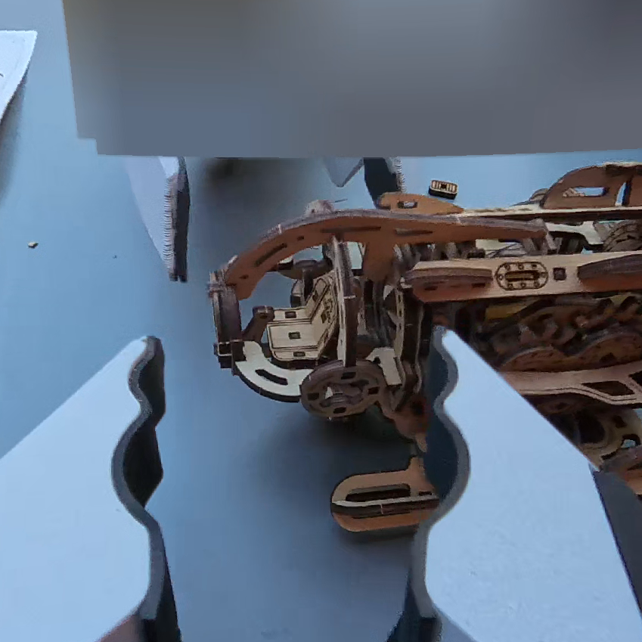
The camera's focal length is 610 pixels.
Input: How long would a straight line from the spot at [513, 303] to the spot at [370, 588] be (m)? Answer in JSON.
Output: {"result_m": 0.091}
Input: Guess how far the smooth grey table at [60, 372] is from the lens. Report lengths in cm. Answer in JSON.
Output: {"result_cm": 21.2}
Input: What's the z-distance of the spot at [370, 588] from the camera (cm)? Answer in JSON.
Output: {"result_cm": 17.2}
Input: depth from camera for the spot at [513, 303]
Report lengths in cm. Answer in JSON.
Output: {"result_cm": 15.7}
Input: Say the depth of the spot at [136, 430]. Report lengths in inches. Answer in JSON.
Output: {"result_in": 3.9}
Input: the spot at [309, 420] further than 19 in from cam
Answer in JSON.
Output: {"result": false}
